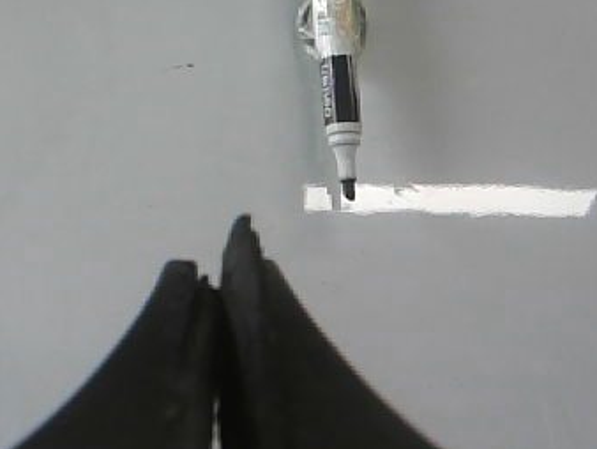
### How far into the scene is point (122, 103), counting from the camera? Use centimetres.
36.8 cm

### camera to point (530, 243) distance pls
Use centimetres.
37.5 cm

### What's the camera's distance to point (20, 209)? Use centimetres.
36.2 cm

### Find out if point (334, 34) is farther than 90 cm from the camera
no

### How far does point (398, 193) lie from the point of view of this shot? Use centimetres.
37.3 cm

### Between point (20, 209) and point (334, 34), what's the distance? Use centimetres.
15.2 cm

